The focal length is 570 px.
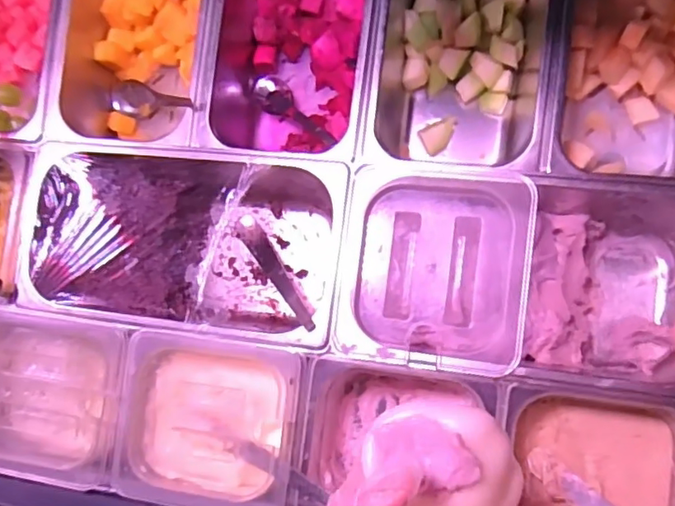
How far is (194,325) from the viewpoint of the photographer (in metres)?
0.532

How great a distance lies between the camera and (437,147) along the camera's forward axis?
61.1 cm

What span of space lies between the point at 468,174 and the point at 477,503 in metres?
0.286

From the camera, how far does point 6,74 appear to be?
2.263 feet

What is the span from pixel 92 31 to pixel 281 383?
1.468 feet

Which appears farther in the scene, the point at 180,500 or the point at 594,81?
the point at 594,81

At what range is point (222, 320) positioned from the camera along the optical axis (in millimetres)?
544

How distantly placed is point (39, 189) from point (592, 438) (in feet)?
1.937

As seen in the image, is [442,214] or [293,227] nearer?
[442,214]

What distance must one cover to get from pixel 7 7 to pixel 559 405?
0.754 metres

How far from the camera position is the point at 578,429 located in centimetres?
51.0

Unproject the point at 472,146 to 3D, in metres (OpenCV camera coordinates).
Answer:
(0.144, -0.111, 0.614)

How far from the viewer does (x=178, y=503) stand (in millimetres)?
497

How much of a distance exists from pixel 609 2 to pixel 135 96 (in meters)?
0.498

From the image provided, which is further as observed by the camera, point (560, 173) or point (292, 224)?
point (292, 224)

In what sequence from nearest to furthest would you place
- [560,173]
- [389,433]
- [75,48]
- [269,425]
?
[389,433] < [560,173] < [269,425] < [75,48]

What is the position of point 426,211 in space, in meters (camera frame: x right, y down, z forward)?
(0.080, -0.036, 0.516)

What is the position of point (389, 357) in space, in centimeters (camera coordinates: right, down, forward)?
(4.6, 9.3, 49.0)

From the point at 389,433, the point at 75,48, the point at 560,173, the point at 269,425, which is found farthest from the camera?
the point at 75,48

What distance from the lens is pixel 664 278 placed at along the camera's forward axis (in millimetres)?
550

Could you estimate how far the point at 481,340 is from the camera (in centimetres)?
49.0

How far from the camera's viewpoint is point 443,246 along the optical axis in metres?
0.514

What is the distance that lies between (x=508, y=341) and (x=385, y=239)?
0.140 metres
